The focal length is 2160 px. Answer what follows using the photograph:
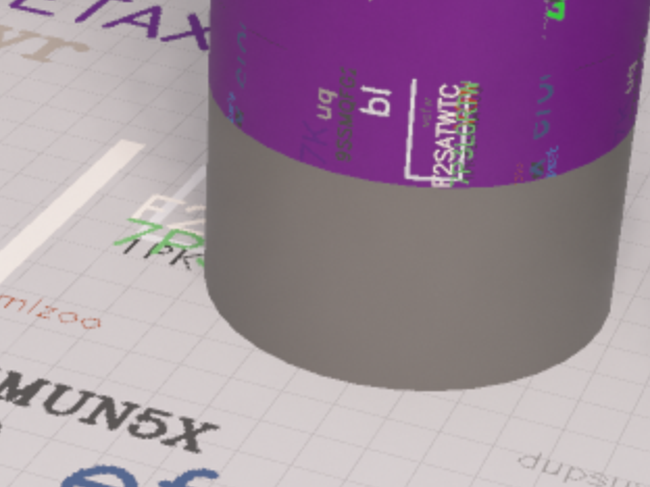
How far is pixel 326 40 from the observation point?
34.3 cm

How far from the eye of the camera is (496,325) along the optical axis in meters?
0.367

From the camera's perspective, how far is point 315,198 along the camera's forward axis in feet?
1.173

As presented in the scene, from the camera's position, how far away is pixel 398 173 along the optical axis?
35.0 centimetres

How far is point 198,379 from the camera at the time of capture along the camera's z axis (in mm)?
371

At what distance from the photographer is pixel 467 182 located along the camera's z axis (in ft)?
1.150

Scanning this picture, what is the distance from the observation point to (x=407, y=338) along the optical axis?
14.39 inches

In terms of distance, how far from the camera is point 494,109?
344 millimetres

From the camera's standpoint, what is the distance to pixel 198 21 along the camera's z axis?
0.495 metres
